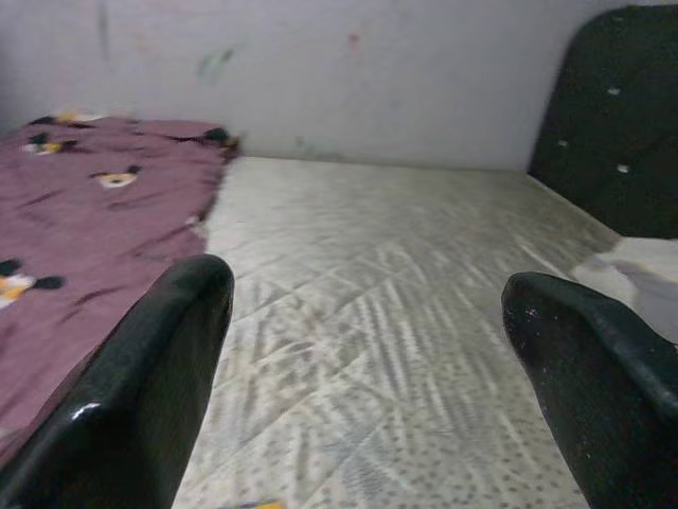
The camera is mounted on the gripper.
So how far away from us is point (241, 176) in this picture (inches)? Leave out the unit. 50.0
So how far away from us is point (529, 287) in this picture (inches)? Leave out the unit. 3.6
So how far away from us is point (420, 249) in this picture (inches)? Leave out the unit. 38.9
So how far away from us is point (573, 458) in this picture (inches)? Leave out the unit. 3.0
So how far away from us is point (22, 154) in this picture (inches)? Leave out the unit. 44.4
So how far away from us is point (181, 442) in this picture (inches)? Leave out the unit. 3.0
